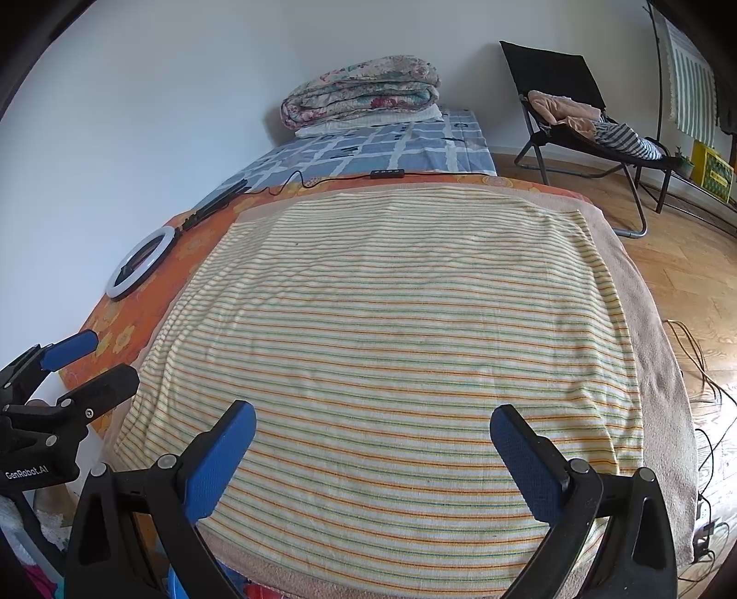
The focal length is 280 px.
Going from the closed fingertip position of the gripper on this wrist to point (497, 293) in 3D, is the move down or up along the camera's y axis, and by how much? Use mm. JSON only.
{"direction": "up", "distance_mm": 62}

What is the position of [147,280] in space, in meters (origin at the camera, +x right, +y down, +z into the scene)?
(-0.487, -0.086, 0.475)

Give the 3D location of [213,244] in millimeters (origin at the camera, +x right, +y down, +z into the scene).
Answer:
(-305, -147, 479)

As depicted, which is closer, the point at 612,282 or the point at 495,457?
the point at 495,457

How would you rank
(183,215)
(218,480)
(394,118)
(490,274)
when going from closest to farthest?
(218,480) → (490,274) → (183,215) → (394,118)

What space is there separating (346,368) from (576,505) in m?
0.20

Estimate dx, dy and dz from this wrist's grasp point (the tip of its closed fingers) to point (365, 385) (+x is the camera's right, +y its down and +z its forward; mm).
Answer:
(-5, 15, 93)

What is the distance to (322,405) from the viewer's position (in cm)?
21.5

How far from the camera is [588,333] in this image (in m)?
0.21

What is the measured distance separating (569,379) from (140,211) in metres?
1.06

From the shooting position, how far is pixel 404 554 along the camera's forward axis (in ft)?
0.44

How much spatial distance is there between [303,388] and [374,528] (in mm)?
126

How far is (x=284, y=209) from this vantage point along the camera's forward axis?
454 mm

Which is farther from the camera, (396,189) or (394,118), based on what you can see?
(394,118)

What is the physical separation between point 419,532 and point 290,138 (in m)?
1.69

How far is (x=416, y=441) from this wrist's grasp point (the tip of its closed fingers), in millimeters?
81

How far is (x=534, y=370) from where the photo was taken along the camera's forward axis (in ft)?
0.66

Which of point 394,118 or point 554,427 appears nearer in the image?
point 554,427

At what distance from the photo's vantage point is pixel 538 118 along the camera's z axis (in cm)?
74.4

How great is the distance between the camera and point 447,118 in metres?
1.02

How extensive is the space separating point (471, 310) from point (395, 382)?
0.322 feet

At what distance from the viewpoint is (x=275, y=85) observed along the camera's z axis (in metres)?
1.06

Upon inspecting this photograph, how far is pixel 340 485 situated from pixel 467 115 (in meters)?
1.50

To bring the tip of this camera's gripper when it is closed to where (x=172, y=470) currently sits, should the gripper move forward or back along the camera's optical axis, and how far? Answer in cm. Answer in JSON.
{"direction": "back", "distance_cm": 7.0}

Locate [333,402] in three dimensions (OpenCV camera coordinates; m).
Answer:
(-0.029, 0.065, 0.216)

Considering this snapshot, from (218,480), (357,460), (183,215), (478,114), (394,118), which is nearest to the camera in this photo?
(218,480)

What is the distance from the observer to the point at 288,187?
22.86 inches
